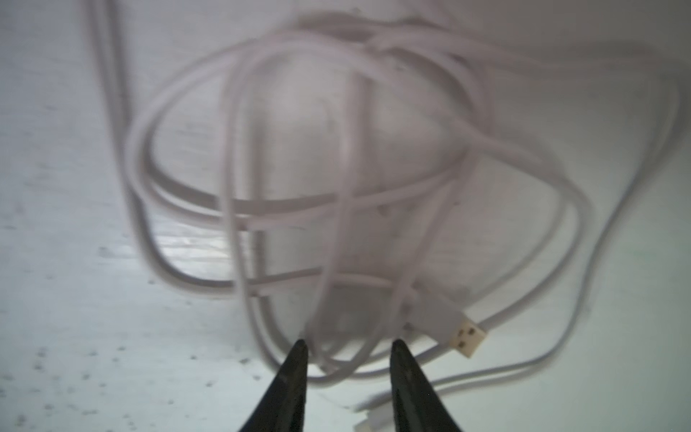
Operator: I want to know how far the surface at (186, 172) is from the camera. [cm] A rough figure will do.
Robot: 7 cm
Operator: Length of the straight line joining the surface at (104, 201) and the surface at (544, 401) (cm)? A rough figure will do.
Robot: 22 cm
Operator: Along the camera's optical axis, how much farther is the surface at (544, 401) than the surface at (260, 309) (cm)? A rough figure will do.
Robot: 4 cm
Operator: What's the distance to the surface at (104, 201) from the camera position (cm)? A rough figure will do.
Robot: 7 cm
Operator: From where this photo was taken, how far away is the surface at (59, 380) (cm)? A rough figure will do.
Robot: 9 cm
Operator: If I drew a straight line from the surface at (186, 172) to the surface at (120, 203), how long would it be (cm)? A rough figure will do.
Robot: 2 cm
